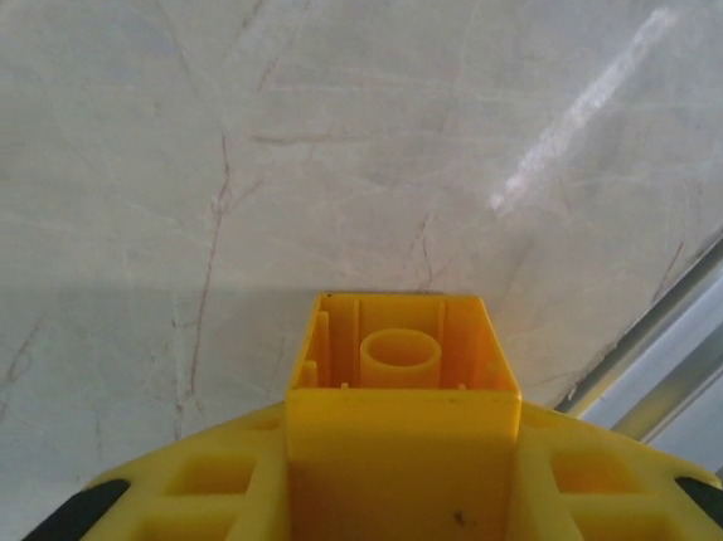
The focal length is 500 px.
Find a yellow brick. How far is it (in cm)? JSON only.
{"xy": [403, 371], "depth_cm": 8.0}
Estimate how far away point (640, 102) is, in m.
0.090
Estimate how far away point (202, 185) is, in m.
0.090
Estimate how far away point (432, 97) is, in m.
0.088
